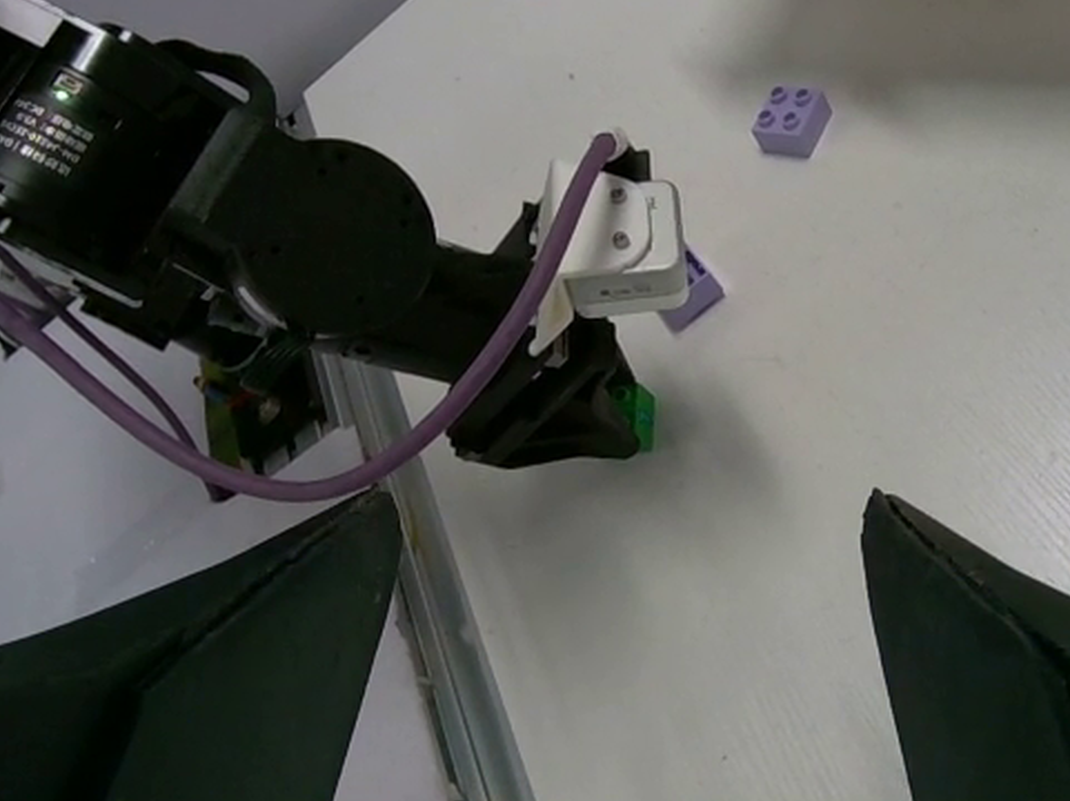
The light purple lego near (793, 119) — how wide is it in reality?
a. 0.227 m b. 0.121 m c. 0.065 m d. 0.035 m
d.
